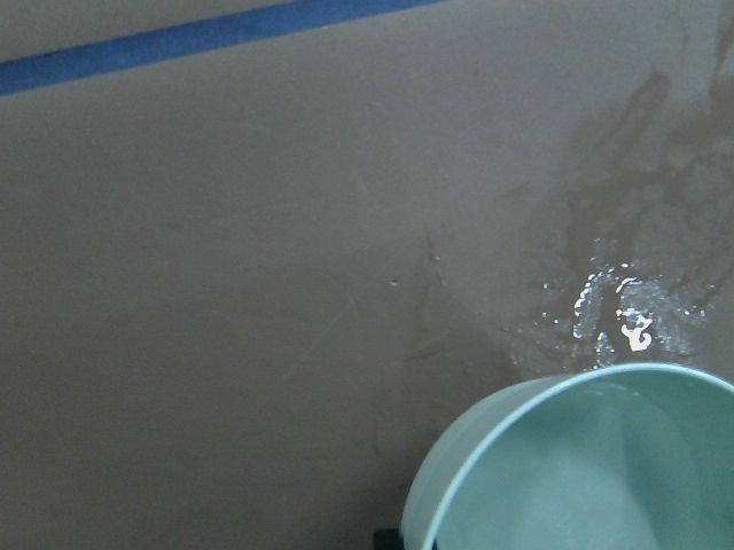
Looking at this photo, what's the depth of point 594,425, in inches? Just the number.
7.1

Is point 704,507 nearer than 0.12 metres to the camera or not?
No

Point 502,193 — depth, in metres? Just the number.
0.193

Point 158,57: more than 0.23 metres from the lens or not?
No

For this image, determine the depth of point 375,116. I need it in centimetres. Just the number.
18.3

